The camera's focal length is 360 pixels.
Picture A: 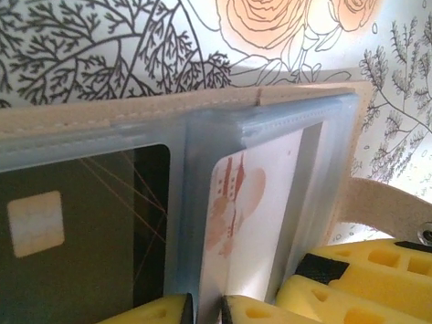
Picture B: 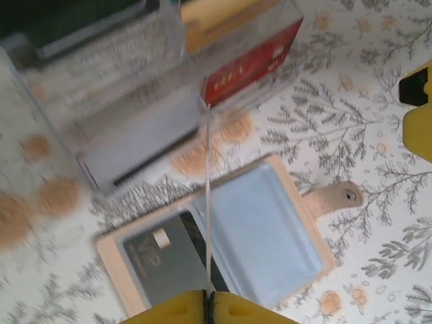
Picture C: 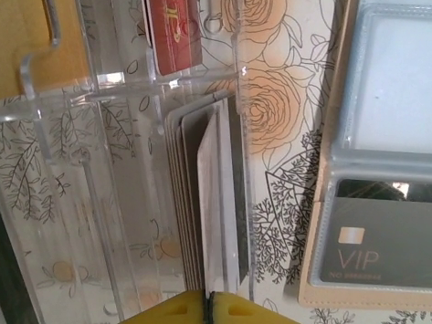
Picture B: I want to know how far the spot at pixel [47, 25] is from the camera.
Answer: roughly 183 millimeters
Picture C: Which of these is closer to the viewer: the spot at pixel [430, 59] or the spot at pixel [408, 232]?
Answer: the spot at pixel [430, 59]
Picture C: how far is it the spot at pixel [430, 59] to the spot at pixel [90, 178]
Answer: roughly 151 millimeters
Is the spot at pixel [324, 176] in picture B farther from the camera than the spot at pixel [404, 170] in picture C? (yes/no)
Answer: yes
